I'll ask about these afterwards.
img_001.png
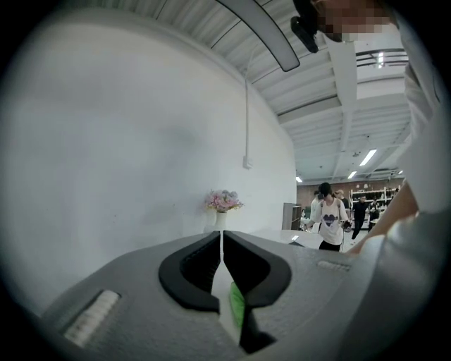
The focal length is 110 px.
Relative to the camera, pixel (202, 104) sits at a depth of 615 mm.
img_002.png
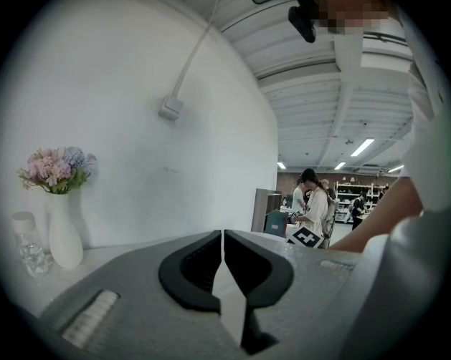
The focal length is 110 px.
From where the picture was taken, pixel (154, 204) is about 388 mm away.
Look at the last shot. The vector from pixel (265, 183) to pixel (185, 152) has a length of 1191 mm.
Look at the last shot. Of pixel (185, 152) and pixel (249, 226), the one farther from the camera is pixel (249, 226).
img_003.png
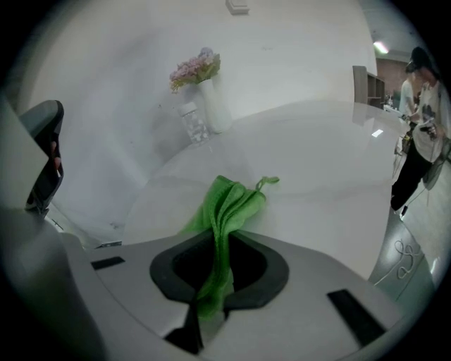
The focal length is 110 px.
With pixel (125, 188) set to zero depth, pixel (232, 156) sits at -356 mm.
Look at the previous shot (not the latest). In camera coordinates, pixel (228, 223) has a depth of 789 mm.
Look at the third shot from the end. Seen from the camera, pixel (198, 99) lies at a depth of 595 mm.
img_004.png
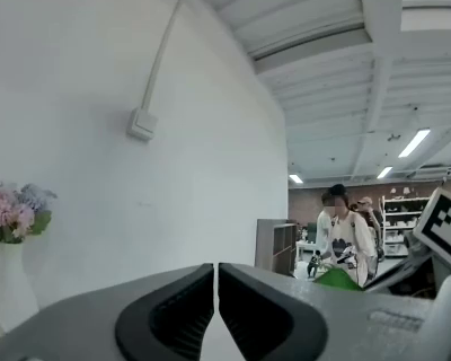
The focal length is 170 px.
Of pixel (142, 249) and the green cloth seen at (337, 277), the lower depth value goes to the green cloth seen at (337, 277).
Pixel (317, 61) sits 1262 mm from the camera.
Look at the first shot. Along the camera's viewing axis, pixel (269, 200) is 1113 mm out.
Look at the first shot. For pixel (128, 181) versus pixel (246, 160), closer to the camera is pixel (128, 181).
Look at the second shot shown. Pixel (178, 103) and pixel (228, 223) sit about 803 mm from each other.
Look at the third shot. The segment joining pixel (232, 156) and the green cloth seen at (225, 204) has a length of 159 mm.
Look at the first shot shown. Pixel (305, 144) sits 2332 mm from the camera.
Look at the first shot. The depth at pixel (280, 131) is 1637 mm.
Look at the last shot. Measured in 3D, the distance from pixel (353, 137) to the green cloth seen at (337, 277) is 3563 mm.
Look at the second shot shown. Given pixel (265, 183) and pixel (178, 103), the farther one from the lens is pixel (265, 183).
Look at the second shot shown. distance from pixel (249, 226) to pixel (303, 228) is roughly 960 mm
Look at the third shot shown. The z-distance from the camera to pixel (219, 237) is 93 mm.
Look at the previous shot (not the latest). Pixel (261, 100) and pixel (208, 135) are 350 mm apart.
